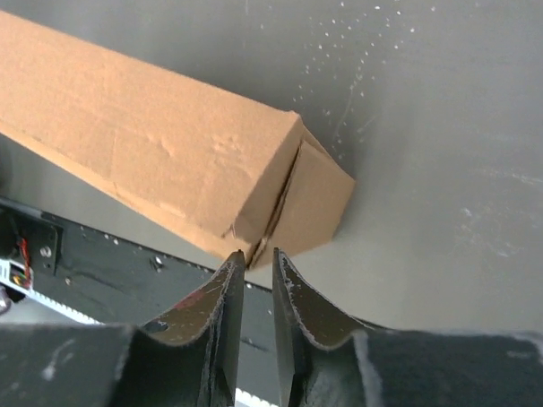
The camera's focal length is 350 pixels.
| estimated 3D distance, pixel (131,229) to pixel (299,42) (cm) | 28 |
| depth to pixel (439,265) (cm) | 29 |
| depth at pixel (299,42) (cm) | 33 |
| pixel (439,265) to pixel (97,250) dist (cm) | 39 |
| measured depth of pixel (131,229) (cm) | 42 |
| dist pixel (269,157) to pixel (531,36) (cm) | 25 |
